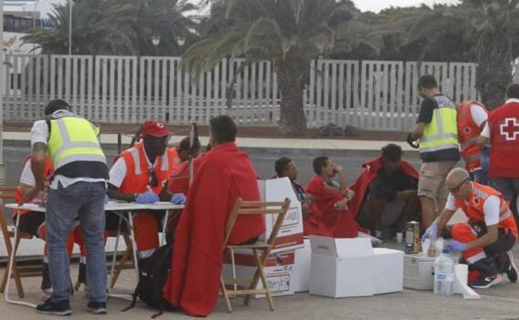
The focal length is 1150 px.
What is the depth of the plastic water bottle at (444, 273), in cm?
928.1
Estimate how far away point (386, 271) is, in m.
9.297
